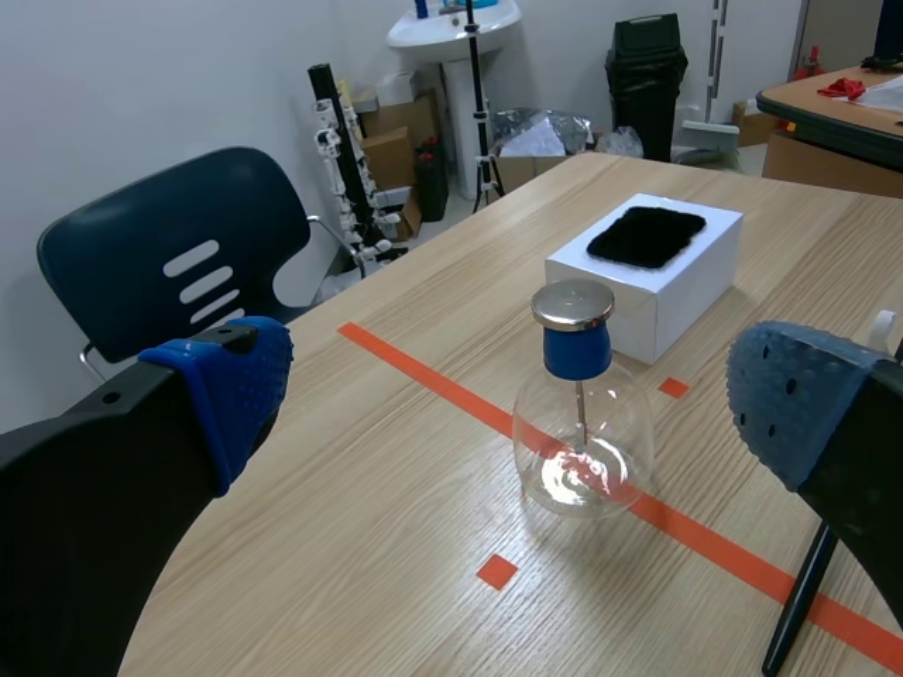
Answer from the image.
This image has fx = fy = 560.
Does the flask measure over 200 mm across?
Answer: No
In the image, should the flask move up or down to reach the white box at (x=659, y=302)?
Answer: Up
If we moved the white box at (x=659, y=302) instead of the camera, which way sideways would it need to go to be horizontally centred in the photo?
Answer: Left
